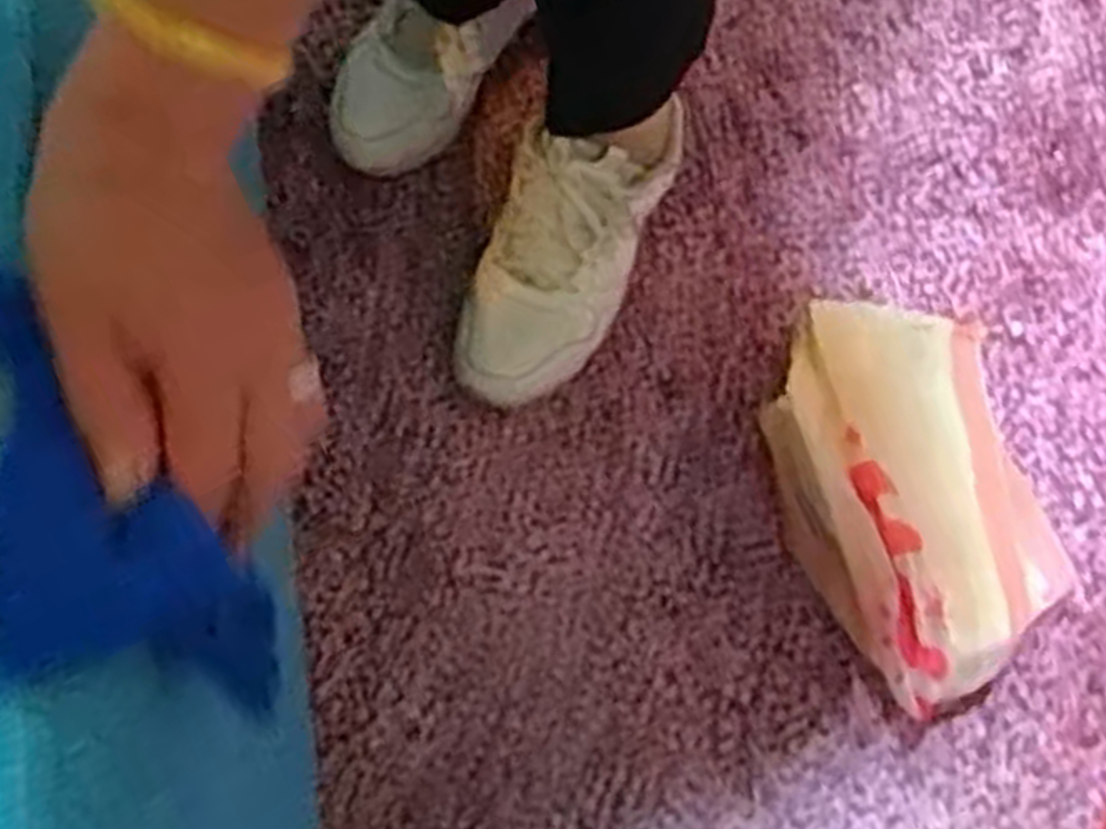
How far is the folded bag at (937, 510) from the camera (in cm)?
69.9
